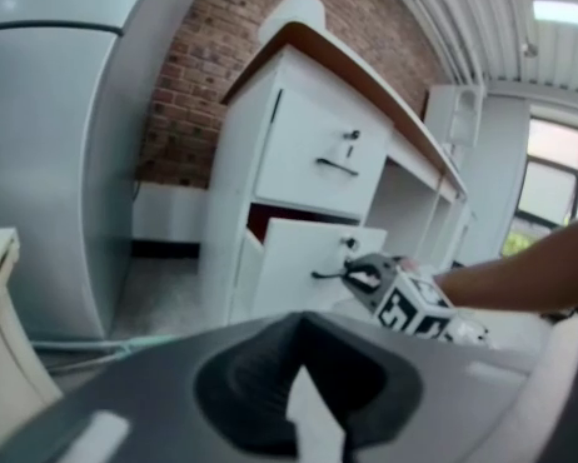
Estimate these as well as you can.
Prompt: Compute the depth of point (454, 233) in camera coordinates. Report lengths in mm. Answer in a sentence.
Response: From where the picture was taken, point (454, 233) is about 1260 mm away.

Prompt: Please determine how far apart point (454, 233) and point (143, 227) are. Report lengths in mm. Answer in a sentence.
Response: The distance separating point (454, 233) and point (143, 227) is roughly 2104 mm.

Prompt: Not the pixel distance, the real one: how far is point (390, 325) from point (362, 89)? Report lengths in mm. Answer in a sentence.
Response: The distance from point (390, 325) to point (362, 89) is 405 mm.

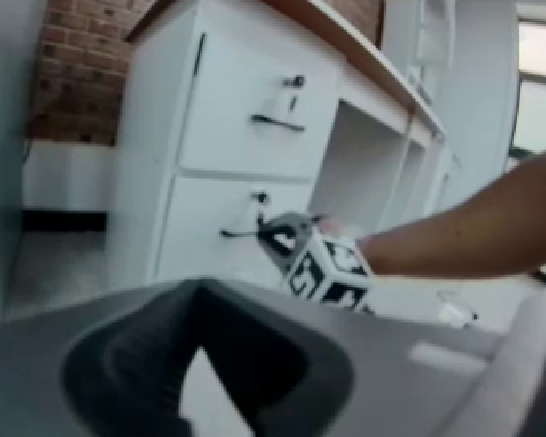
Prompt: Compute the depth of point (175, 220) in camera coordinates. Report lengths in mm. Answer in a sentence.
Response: From where the picture was taken, point (175, 220) is about 323 mm away.

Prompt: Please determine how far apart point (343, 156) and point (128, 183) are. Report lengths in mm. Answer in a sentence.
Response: The distance separating point (343, 156) and point (128, 183) is roughly 817 mm.

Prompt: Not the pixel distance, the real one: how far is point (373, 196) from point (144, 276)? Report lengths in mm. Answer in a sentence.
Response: The distance from point (373, 196) to point (144, 276) is 829 mm.

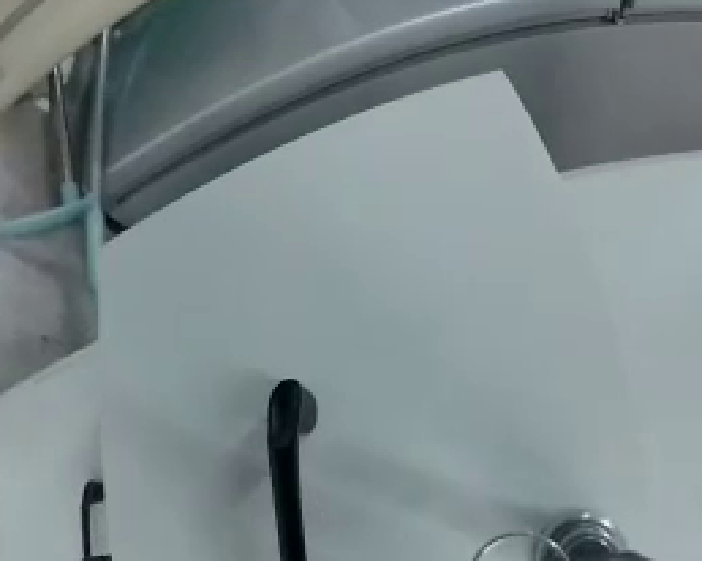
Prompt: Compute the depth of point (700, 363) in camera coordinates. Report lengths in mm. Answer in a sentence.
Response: From where the picture was taken, point (700, 363) is about 143 mm away.

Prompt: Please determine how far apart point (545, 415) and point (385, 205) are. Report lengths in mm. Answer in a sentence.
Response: The distance separating point (545, 415) and point (385, 205) is roughly 84 mm.

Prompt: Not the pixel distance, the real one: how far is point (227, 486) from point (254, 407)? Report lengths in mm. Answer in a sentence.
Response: The distance from point (227, 486) to point (254, 407) is 27 mm.

